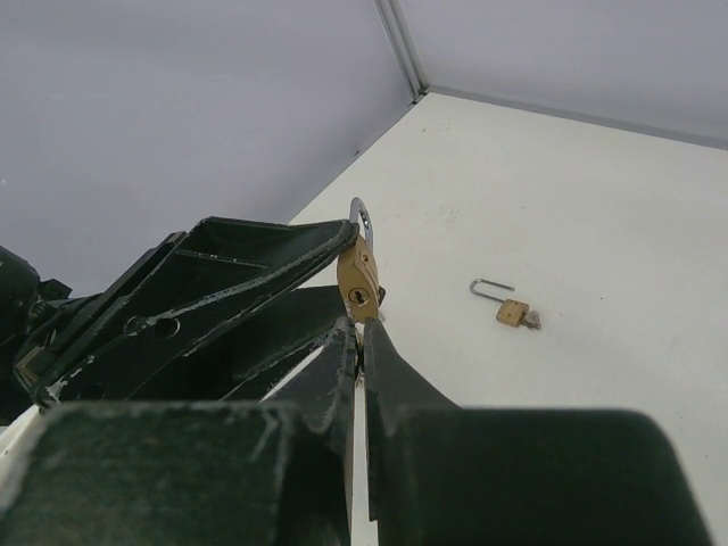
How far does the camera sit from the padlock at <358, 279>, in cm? 17.3 cm.
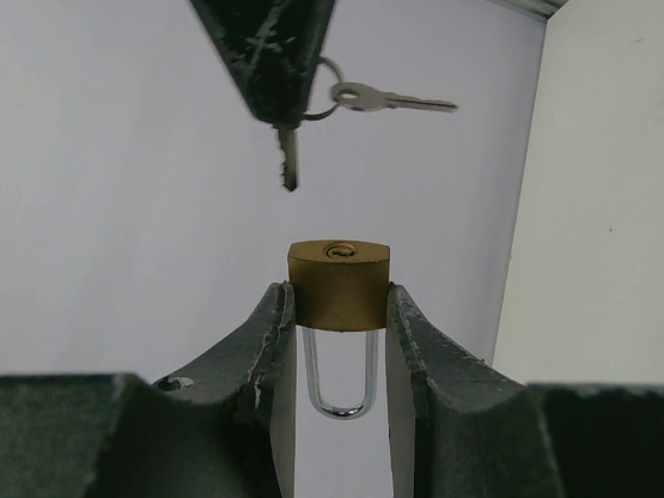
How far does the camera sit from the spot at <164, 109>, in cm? 63.9 cm.
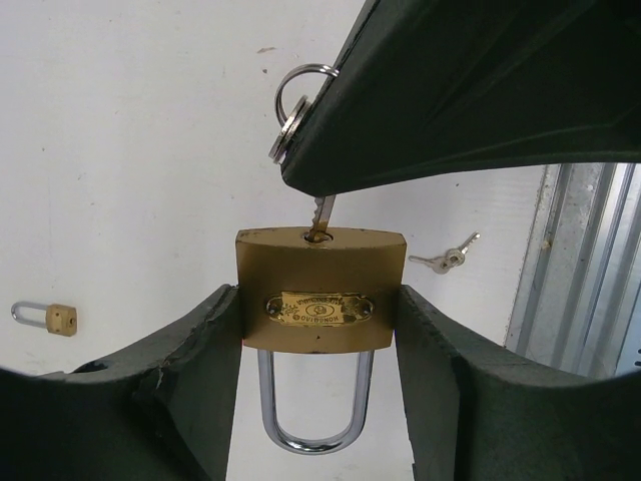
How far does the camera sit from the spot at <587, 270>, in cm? 31.4 cm.
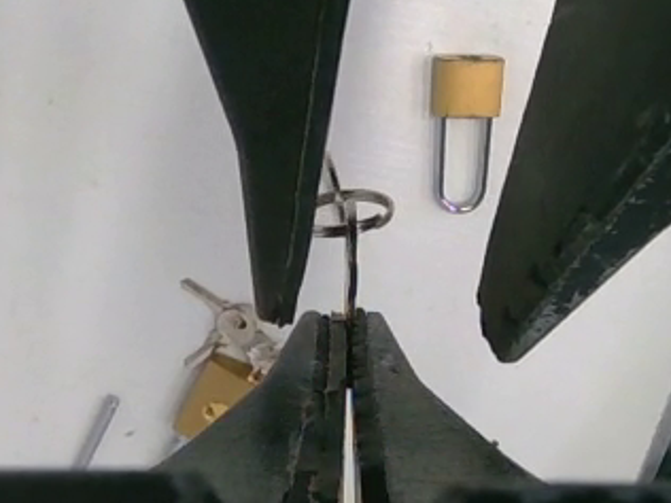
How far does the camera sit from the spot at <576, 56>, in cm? 9.9 cm.
